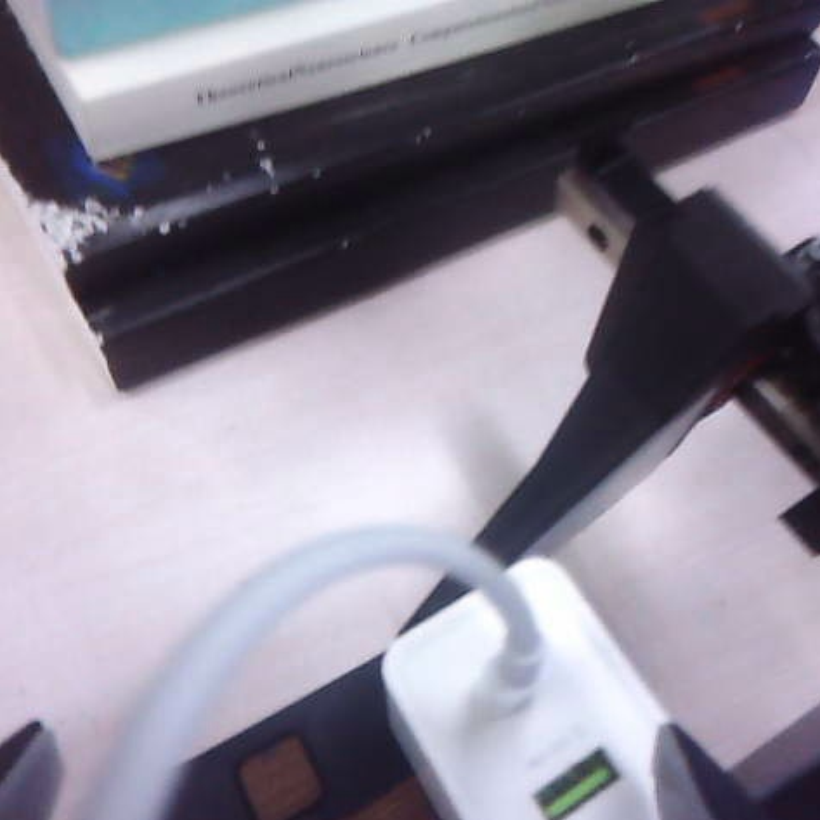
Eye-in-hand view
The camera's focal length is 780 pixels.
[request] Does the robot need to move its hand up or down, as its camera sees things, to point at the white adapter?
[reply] Down
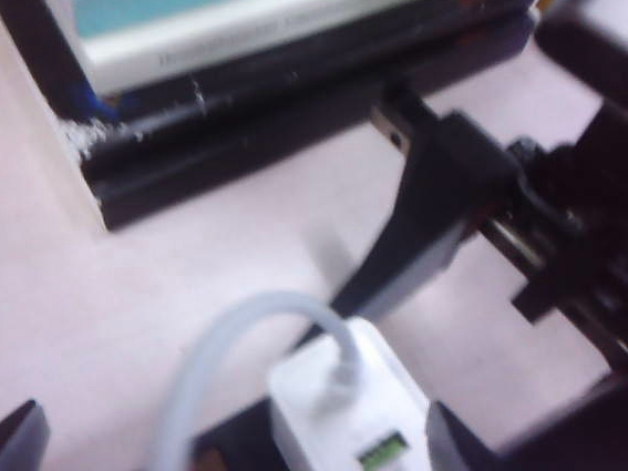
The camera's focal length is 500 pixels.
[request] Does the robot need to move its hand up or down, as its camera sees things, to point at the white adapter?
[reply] Down
